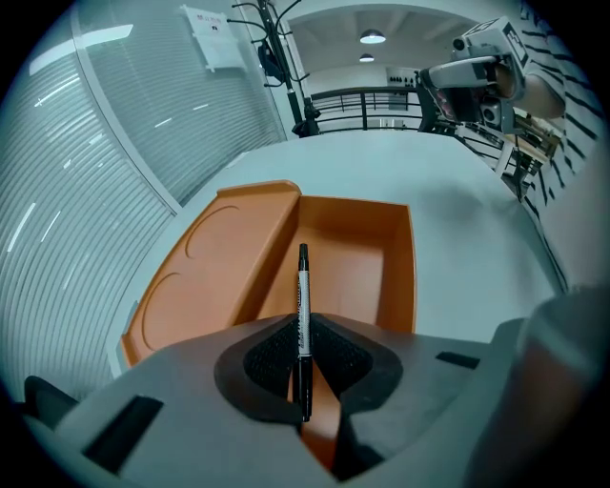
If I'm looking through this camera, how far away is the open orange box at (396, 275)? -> 12.0 centimeters
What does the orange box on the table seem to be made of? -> It seems to be made of plastic.
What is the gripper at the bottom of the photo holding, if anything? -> A black and white marker pen
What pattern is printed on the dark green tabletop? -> The tabletop is plain and pale, not dark green
